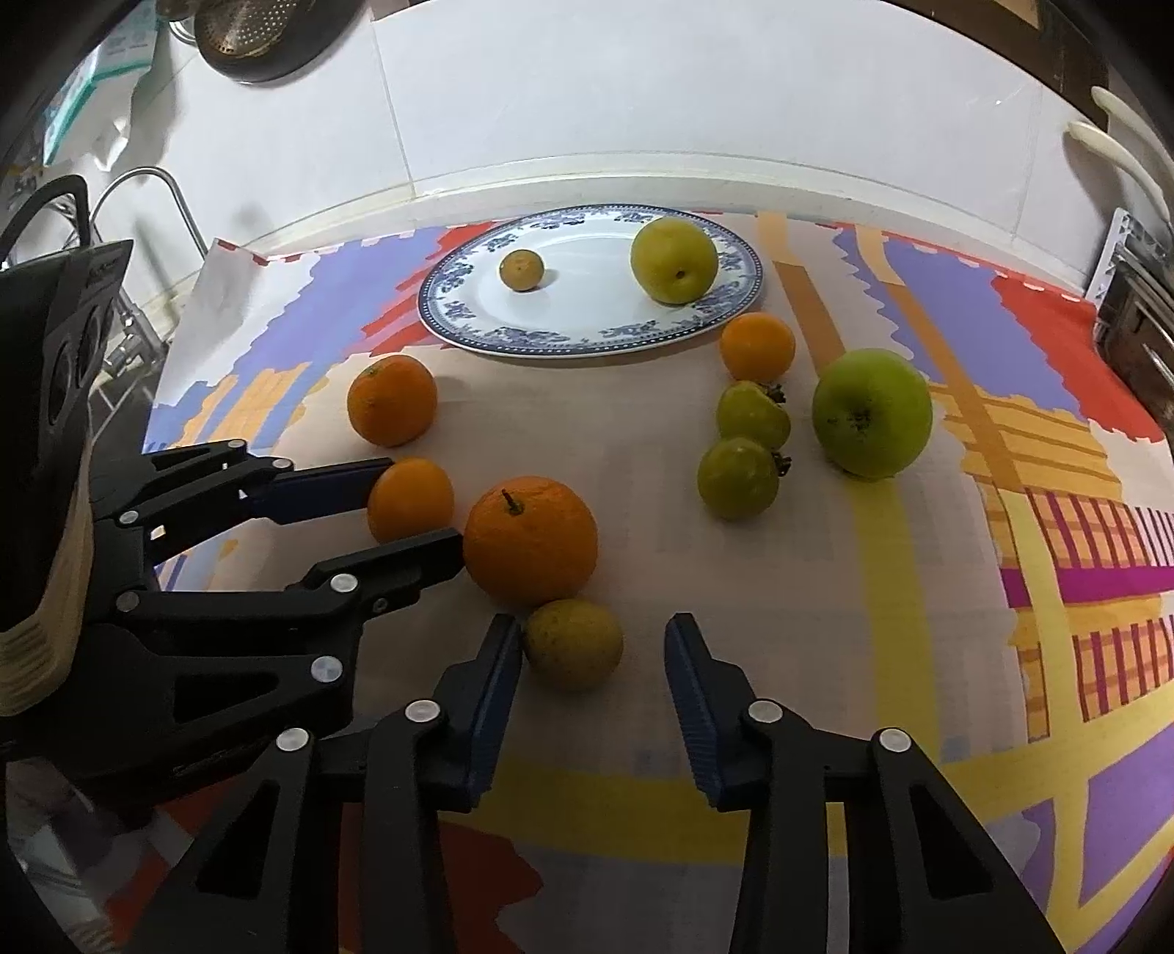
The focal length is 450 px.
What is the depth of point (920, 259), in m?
0.267
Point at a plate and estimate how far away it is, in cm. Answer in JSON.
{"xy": [470, 323], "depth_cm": 22.9}
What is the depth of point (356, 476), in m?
0.146
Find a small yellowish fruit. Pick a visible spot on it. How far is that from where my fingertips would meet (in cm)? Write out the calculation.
Where the fingertips would meet: pixel (597, 629), depth ≈ 12.9 cm
Small yellowish fruit: pixel (573, 644), depth ≈ 11.3 cm
Forward = object depth − fingertip depth = 11.3 − 12.9 = -1.6 cm
Right of the fingertips ≈ -0.6 cm
Down from the fingertips ≈ 0.0 cm
Straight-line distance = √(forward² + right² + down²) = √((-1.6)² + (-0.6)² + 0.0²) = 1.7 cm
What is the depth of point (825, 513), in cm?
15.2
